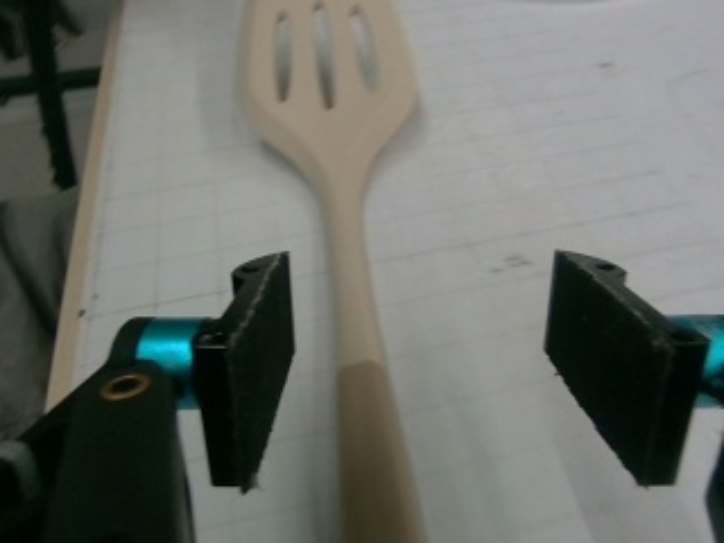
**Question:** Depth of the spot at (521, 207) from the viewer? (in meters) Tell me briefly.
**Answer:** It's roughly 0.203 m from the lens.

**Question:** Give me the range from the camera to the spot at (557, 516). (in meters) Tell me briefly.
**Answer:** Looks like 0.136 m.

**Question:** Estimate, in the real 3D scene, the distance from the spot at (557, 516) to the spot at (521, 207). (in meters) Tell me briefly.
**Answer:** Looks like 0.117 m.

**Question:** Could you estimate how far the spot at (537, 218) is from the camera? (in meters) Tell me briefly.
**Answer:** Around 0.199 m.

